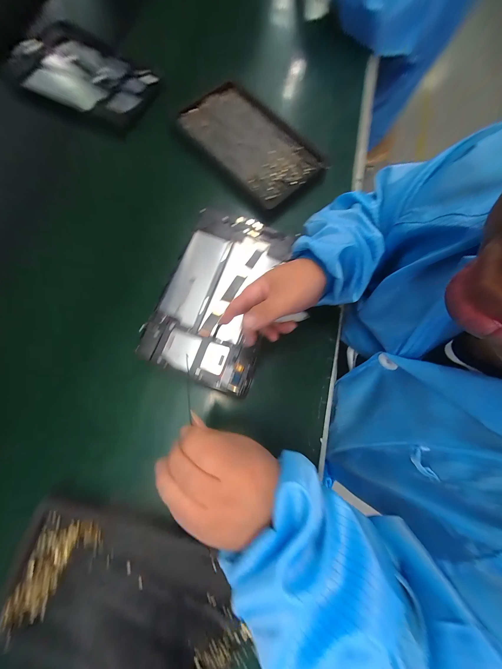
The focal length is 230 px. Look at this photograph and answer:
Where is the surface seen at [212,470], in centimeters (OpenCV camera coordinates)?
(-2.6, 9.2, 15.3)

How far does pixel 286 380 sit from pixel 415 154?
4.207ft

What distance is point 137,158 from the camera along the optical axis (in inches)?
14.44

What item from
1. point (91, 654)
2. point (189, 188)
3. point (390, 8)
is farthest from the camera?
point (390, 8)

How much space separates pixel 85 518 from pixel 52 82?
0.704m

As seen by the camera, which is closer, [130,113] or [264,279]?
[264,279]

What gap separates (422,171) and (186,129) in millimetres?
364

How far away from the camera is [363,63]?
516 mm

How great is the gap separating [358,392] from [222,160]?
41.4 cm

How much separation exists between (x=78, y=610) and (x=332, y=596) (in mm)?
271

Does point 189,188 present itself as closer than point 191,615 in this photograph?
No

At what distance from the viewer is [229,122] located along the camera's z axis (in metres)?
0.383

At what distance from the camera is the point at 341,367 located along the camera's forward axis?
1.082 feet

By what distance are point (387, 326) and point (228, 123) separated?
0.421 meters

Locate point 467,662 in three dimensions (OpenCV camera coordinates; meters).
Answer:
(0.120, 0.182, 0.125)

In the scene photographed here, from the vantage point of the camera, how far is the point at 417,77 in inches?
23.87

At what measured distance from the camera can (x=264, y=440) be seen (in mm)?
337

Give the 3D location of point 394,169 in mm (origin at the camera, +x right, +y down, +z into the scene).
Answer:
(170, -197, 268)

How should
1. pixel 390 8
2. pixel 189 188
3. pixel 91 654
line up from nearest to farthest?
pixel 91 654
pixel 189 188
pixel 390 8

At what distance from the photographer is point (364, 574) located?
0.147 m

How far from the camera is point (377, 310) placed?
253mm

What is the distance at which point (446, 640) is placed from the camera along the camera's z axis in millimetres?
135

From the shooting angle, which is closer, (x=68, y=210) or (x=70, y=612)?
(x=70, y=612)
